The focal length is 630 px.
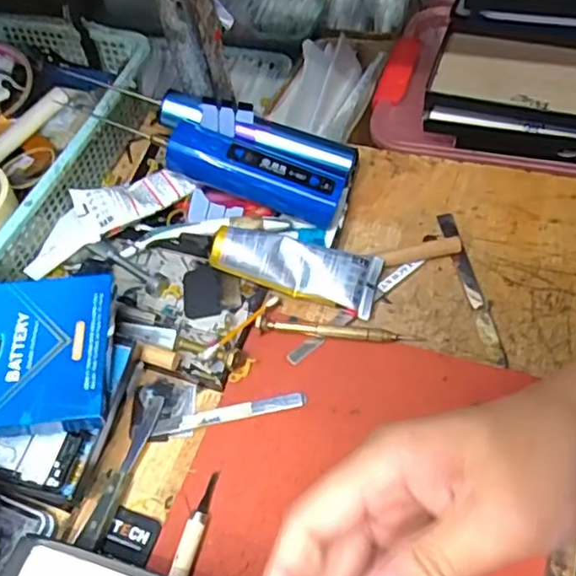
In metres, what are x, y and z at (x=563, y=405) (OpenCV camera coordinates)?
(0.111, 0.047, 0.257)

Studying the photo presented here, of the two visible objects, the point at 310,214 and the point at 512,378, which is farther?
the point at 310,214

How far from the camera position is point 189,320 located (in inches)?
17.56

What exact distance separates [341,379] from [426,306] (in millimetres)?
80

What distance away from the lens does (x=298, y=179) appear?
45.1cm

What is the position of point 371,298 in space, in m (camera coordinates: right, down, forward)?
(0.057, 0.007, 0.430)

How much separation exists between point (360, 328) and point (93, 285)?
17.4cm

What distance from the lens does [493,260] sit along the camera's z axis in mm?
444

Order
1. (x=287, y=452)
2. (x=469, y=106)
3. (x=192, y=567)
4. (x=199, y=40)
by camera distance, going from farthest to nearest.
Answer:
(x=469, y=106) → (x=199, y=40) → (x=287, y=452) → (x=192, y=567)

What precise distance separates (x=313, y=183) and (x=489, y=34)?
0.23m

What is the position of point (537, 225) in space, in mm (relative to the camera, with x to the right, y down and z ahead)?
(178, -45, 453)

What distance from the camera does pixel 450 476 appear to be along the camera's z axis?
9.44 inches

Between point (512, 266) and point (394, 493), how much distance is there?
0.25m

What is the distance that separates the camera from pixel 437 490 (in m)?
0.24

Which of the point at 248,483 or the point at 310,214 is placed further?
the point at 310,214

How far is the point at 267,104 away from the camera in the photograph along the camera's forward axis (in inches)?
27.22

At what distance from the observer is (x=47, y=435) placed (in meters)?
0.36

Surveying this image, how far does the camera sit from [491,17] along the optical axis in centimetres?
53.5

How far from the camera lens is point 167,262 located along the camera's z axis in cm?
47.4

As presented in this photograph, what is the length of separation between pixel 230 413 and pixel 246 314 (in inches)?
2.96

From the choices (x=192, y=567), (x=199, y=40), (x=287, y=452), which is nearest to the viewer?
(x=192, y=567)

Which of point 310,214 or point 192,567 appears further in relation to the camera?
point 310,214

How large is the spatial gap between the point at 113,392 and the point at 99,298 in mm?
58
